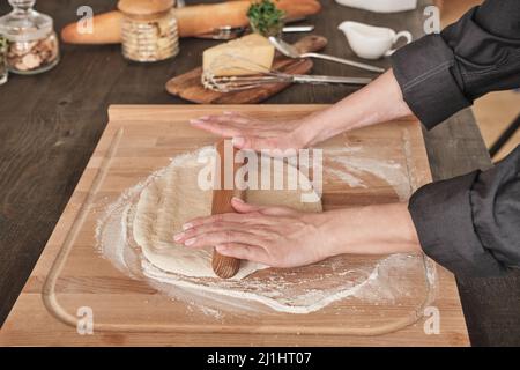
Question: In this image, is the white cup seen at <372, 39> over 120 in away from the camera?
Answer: No.

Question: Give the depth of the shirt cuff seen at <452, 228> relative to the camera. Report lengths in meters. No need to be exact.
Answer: Approx. 1.30 m.

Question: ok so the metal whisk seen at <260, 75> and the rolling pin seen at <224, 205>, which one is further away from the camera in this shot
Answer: The metal whisk.

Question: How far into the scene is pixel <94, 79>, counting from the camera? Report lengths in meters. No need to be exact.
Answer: Approx. 1.90 m.

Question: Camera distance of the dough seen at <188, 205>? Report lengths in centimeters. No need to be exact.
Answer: Approx. 152 cm.

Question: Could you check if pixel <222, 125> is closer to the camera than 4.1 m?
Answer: Yes.

